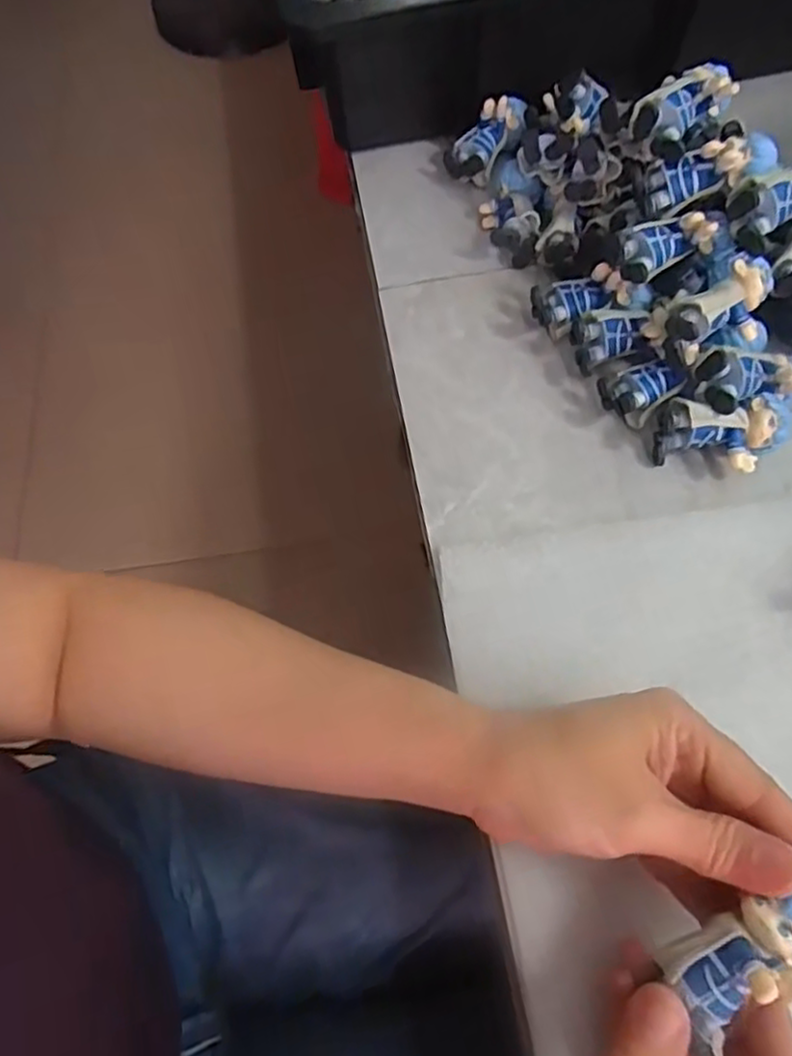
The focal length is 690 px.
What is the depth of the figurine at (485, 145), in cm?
41.1
